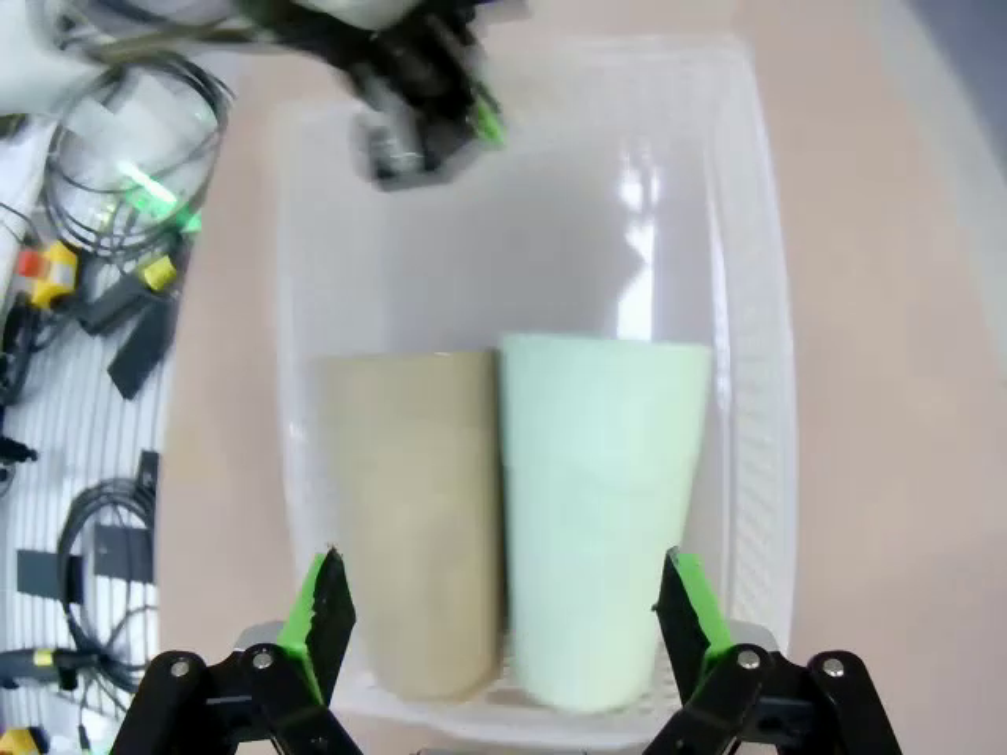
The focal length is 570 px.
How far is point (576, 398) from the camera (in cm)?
19.7
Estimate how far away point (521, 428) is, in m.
0.216
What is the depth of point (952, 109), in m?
0.326
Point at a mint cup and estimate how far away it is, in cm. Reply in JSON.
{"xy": [604, 510], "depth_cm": 20.3}
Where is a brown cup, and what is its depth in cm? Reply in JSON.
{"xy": [413, 521], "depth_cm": 23.3}
